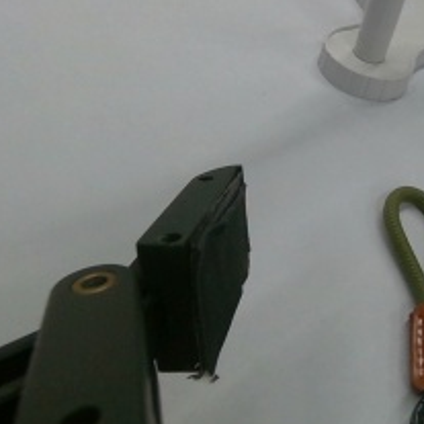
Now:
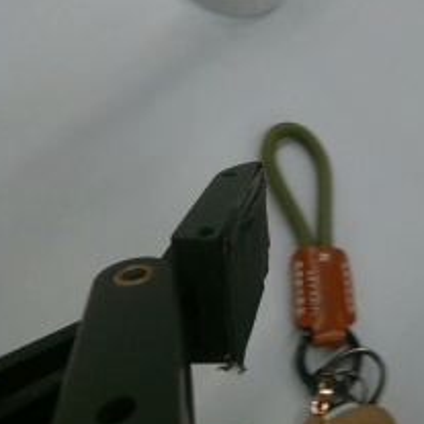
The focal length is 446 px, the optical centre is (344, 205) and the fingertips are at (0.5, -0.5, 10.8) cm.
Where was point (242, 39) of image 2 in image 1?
[370, 118]
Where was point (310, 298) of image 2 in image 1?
out of view
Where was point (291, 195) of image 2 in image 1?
[411, 254]
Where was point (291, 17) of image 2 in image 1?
[416, 106]
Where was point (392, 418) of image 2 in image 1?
out of view
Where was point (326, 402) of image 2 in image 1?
out of view
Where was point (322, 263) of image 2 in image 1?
out of view
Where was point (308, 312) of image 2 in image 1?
out of view
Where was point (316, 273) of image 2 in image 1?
out of view
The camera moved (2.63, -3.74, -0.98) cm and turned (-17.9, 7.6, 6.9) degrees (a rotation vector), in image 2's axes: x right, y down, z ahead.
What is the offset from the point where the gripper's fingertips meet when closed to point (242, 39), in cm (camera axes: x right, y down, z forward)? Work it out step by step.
In image 1: (370, 118)
Lens distortion: small
Corrected for the turn = (370, 118) rotated by (17.9, -7.6, -6.9) degrees = (289, -41)
Disparity in y = -41 − 39 = -80 px
Pixels from centre = -41 − 205 = -246 px
Depth = (focal length × move down − pixels from centre × move ahead) / disparity = (446 × (-3.74) − (-246) × (-0.98)) / (-80) = (-1668.04 − 241.08) / (-80) = -1909.12 / (-80) = 23.9 cm
Right of the camera = (x − centre x) × depth / focal length = (242 − 344) × 23.9 / 446 = -5.5 cm
Down from the camera = (y − centre y) × depth / focal length = (39 − 205) × 23.9 / 446 = -8.9 cm
From the fingertips = (right, down, depth) − fingertips = (-5.5, -8.9, 23.9) − (0.5, -0.5, 10.8) = (-6.0, -8.4, 13.1) cm
Between the fingers? no
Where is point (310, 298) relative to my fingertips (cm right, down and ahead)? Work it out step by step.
In image 1: out of view, so can't triangulate
Depth by eye ≈ 18.0 cm
Right of the camera = (x − centre x) × depth / focal length = (310 − 344) × 18.0 / 446 = -1.4 cm
Down from the camera = (y − centre y) × depth / focal length = (298 − 205) × 18.0 / 446 = 3.8 cm
From the fingertips = (right, down, depth) − fingertips = (-1.4, 3.8, 18.0) − (0.5, -0.5, 10.8) = (-1.9, 4.3, 7.2) cm
Between the fingers? no
